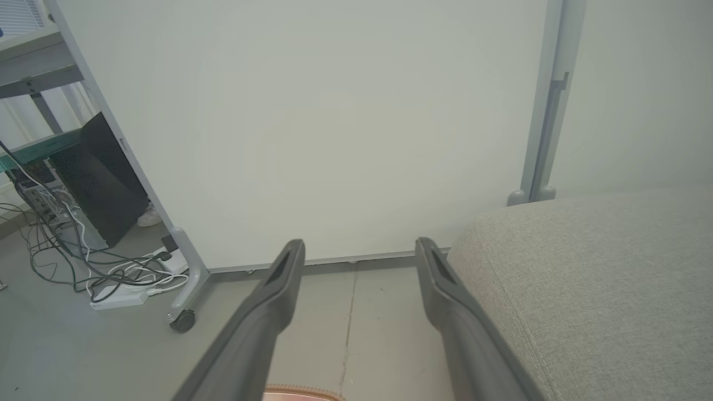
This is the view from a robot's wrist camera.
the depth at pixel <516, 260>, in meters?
0.337 meters
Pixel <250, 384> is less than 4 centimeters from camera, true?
nope
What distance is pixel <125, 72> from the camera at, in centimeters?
57.7 centimeters
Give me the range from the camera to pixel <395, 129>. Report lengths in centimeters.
63.0 centimeters
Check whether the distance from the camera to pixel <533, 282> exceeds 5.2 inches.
yep
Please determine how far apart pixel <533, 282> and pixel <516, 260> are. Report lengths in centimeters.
4.1 centimeters
